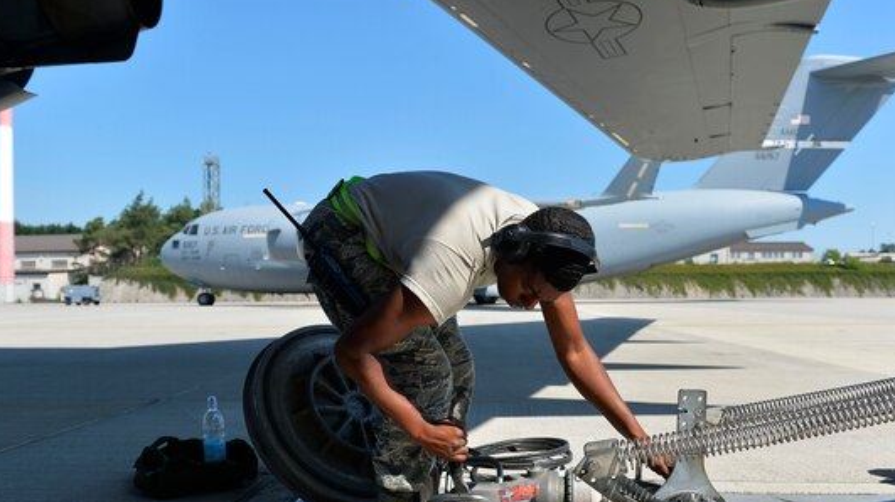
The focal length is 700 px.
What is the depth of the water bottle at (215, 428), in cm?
381.2
